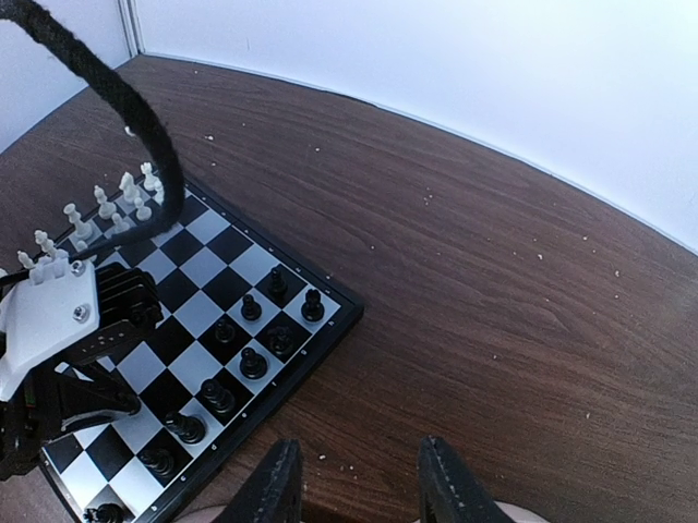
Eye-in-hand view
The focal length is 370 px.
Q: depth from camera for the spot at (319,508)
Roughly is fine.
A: 8 inches
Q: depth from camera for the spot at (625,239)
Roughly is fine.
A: 16 inches
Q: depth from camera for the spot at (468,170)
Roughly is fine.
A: 17 inches
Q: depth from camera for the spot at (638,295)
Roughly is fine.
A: 14 inches
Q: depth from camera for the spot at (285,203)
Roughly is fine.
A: 15 inches
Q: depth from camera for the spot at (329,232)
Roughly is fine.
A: 14 inches
